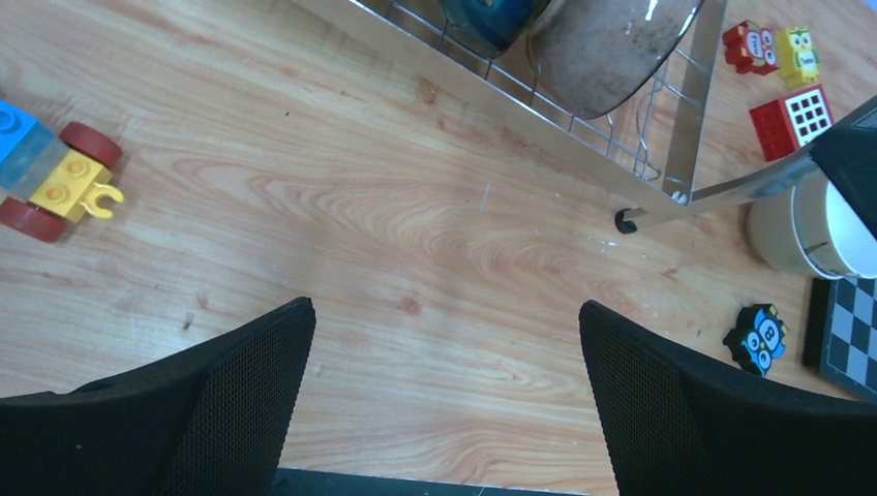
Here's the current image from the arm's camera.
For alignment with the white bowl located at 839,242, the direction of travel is right.
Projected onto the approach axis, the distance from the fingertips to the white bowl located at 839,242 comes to 0.182 m.
